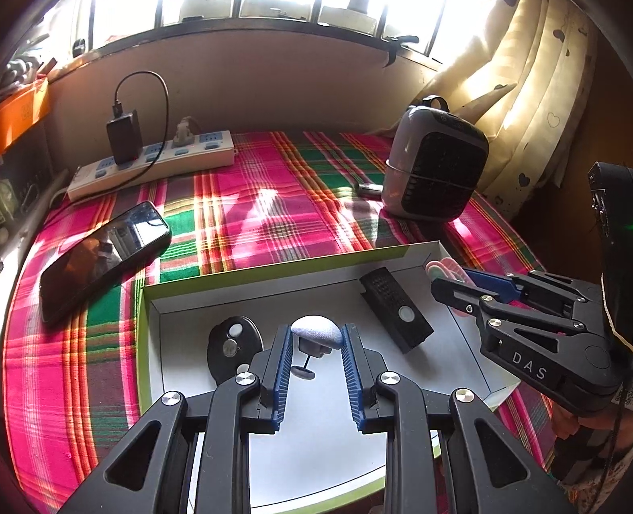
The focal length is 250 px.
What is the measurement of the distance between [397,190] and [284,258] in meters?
0.139

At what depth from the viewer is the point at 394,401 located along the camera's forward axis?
0.067 meters

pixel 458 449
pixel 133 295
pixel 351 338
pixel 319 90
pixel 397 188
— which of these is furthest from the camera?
pixel 319 90

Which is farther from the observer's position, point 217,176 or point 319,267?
point 217,176

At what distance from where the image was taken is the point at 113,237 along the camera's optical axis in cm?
17.9

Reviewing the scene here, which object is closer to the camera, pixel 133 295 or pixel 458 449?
pixel 458 449

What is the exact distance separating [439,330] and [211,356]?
0.576 ft

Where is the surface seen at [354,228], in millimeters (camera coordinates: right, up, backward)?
(39, 30, -252)

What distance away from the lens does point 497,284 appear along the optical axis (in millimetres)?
142

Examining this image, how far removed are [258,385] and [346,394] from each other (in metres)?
0.092

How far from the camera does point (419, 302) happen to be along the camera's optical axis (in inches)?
7.90

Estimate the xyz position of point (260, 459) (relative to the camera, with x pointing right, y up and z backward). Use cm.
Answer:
(-3.3, -11.7, -10.6)

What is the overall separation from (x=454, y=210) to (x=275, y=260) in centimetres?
21.5

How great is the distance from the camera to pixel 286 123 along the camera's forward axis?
431mm

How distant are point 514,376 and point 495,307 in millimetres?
124

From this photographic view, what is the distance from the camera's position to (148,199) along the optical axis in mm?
241

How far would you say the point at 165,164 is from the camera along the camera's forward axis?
256 millimetres

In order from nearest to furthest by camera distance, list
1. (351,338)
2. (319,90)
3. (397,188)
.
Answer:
(351,338) < (397,188) < (319,90)

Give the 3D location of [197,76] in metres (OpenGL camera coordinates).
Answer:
(-0.203, 0.314, -0.304)

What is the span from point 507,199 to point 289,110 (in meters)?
0.797

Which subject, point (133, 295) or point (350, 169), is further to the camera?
point (350, 169)

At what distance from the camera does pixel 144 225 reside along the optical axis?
0.638 ft

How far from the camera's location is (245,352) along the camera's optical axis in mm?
129
